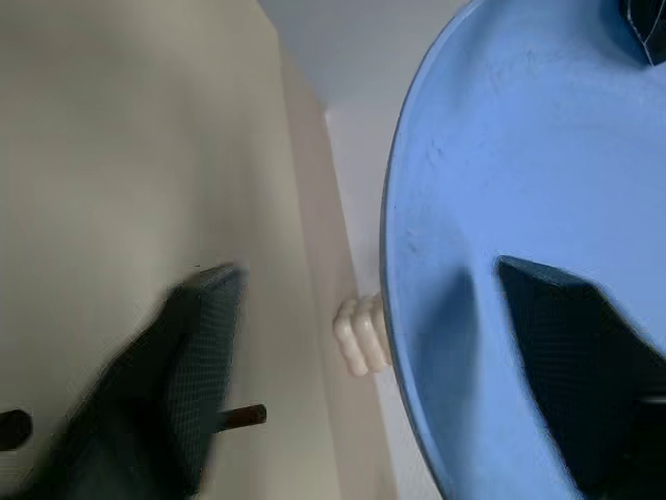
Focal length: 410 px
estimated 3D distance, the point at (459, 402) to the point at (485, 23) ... 99 millimetres
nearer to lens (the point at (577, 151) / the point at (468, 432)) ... the point at (468, 432)
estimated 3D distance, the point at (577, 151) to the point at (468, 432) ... 101 millimetres
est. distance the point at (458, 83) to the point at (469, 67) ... 7 millimetres
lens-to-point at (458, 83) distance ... 111 millimetres
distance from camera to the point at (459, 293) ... 106 millimetres
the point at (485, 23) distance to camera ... 110 millimetres
